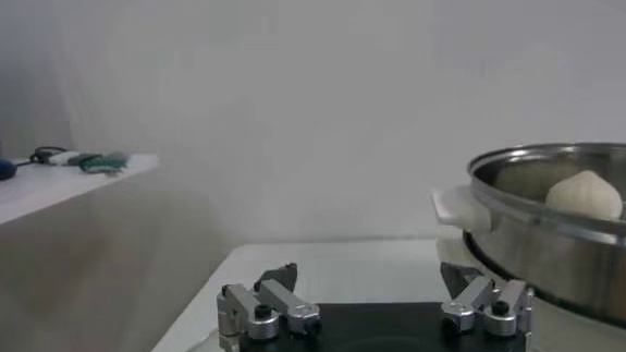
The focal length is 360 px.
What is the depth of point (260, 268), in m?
0.637
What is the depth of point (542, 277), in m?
0.265
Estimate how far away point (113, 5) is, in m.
0.639
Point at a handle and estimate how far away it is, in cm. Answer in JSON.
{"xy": [461, 210], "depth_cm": 32.0}
